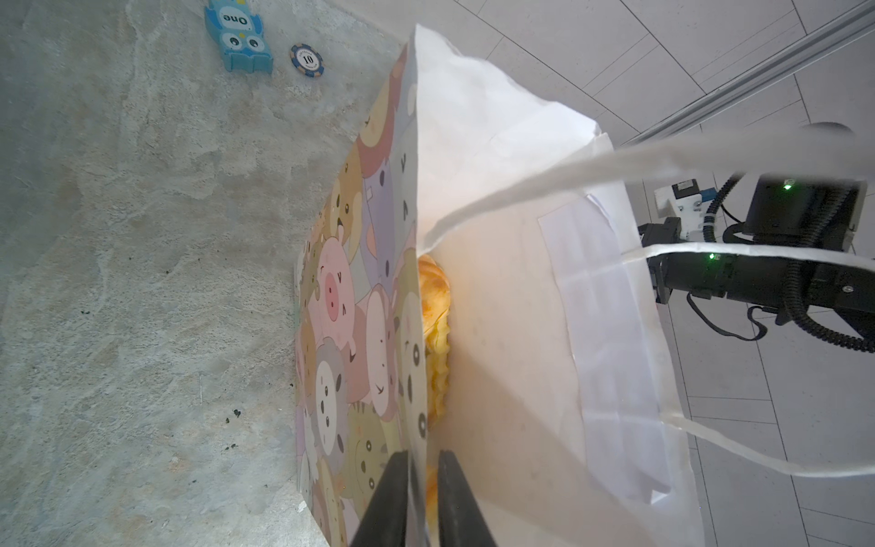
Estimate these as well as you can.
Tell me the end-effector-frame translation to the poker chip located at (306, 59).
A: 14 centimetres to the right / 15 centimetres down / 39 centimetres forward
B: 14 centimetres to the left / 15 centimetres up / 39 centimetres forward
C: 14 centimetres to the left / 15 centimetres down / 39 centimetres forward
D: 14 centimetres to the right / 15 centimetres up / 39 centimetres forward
B
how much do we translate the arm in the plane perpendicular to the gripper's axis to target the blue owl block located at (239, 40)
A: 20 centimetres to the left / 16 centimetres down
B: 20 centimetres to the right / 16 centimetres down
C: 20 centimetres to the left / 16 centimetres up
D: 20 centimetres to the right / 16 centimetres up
C
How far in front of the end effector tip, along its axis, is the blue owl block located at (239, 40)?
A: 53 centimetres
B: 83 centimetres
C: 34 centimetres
C
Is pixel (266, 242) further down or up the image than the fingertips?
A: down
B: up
B
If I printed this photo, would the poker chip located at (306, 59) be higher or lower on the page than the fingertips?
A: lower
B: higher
B
